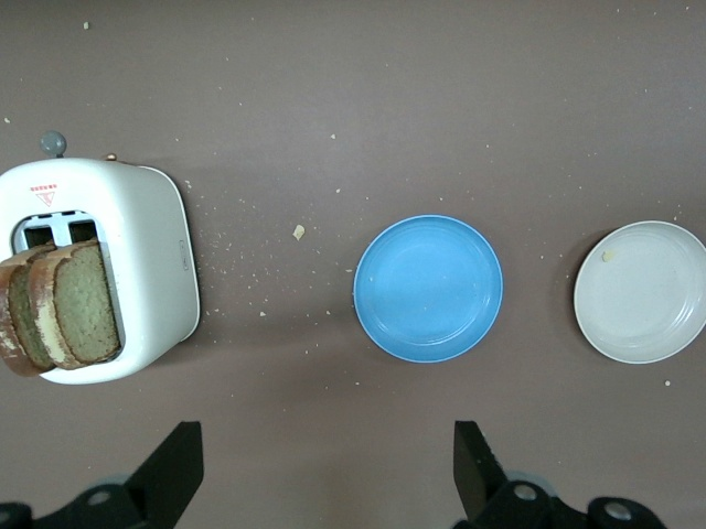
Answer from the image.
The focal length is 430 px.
the blue plate near (x=429, y=287) distance from lens:
57.9cm
viewer distance to the white toaster near (x=149, y=254):
43.4cm
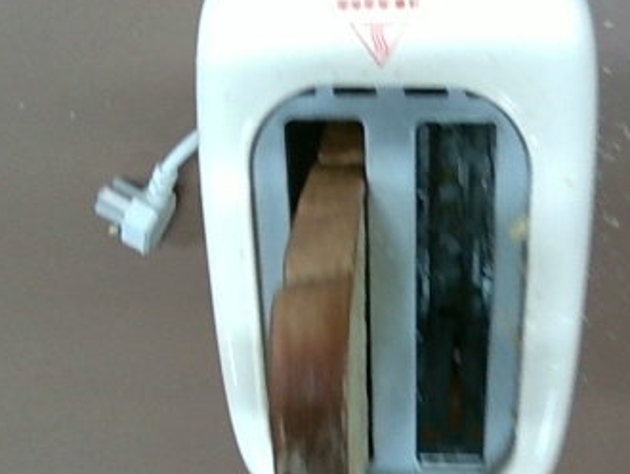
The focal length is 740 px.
point (x=289, y=274) distance from lens:
19.8cm
viewer distance to the white toaster near (x=558, y=77):
21.3cm
